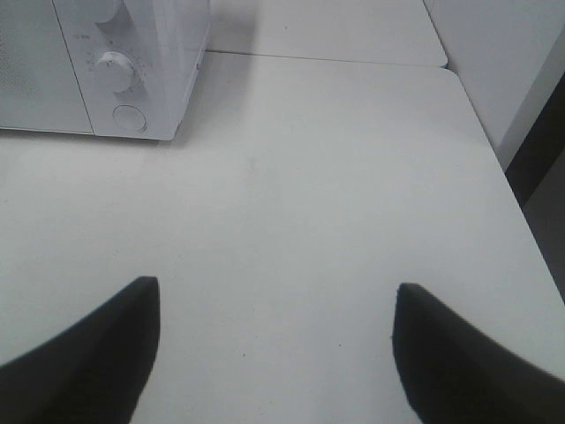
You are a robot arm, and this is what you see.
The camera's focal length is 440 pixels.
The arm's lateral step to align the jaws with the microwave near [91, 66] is 7.4 inches to the left.
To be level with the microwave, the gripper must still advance 14.8 inches.
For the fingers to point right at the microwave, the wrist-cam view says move up.
